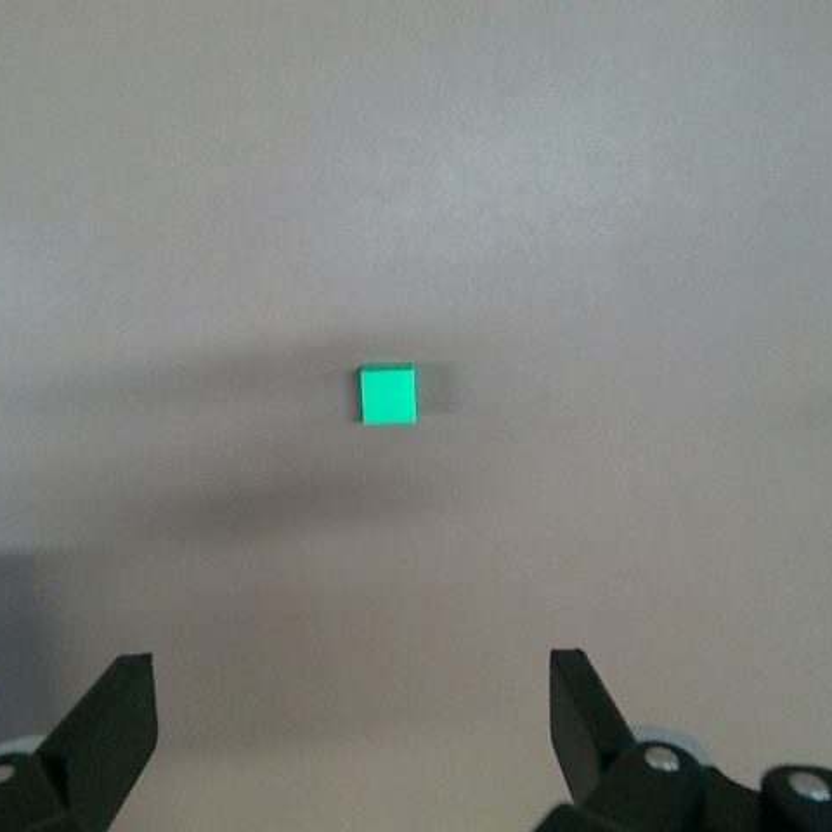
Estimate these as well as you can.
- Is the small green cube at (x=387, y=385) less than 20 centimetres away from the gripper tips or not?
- no
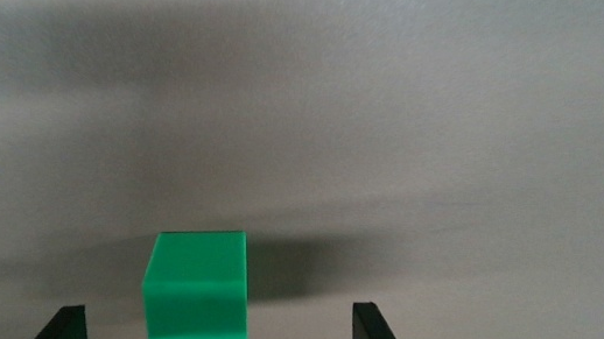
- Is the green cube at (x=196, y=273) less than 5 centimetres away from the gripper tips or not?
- yes
